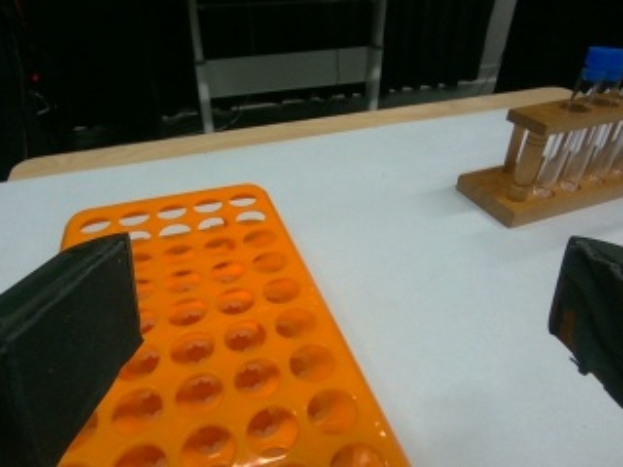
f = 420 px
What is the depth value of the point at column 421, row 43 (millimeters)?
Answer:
about 2362 millimeters
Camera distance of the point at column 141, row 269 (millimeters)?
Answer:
about 219 millimeters
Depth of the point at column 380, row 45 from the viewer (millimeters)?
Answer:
about 1789 millimeters
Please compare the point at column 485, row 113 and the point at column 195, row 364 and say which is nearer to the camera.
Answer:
the point at column 195, row 364
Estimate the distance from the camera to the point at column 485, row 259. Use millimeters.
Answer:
about 304 millimeters
